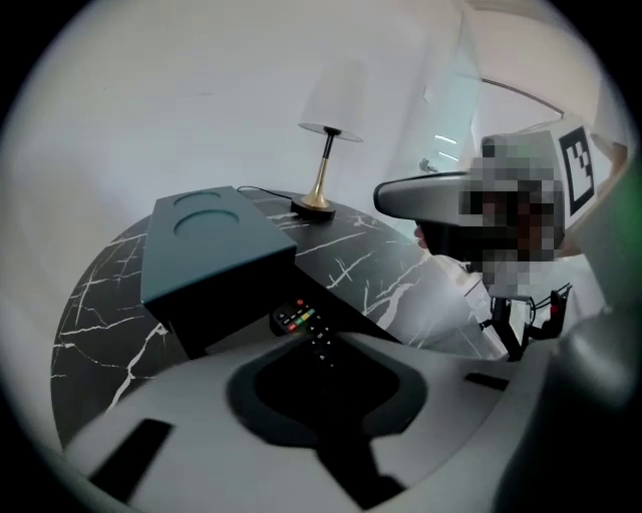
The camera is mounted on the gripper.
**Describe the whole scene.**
A wide, round view shows a dark marble-patterned table against a pale wall, with a lamp, a dark teal box and a black remote control. A person whose face is pixelated is at the right, near a white device carrying a black-and-white square marker. Part of the grey gripper fills the bottom of the view.

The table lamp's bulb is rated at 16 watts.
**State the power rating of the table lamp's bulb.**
The table lamp's bulb is rated at 16 watts.

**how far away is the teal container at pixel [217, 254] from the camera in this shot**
4.8 inches

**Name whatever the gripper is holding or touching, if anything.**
Possibly the black remote control.

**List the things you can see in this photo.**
A table lamp, a dark teal box, a black remote control with coloured buttons, a black marble-patterned table, a person with a blurred-out face, a white device with a black-and-white square marker, and part of the gripper are in view.

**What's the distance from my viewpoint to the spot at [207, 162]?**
13.4 inches

